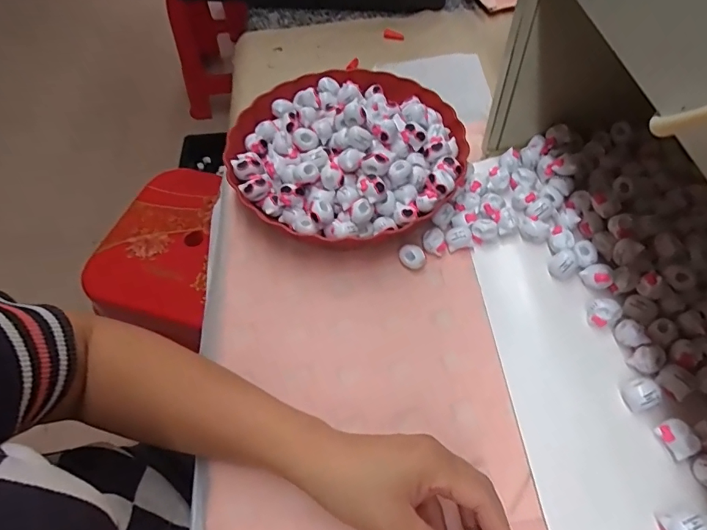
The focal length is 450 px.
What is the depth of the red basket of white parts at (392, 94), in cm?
47.9
